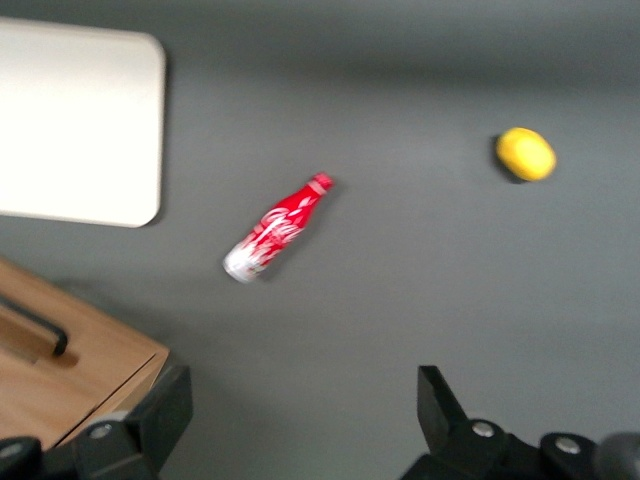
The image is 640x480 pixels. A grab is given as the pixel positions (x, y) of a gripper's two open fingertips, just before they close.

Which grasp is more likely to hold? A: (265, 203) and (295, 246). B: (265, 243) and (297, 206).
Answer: A

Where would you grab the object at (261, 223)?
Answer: [[262, 208], [299, 242]]

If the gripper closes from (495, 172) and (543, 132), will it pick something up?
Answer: Yes

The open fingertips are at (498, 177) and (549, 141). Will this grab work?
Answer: Yes

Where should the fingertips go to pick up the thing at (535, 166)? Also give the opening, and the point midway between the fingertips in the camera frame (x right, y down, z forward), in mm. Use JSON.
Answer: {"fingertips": [[522, 124], [522, 184]], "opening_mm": 84, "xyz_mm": [283, -123, 548]}

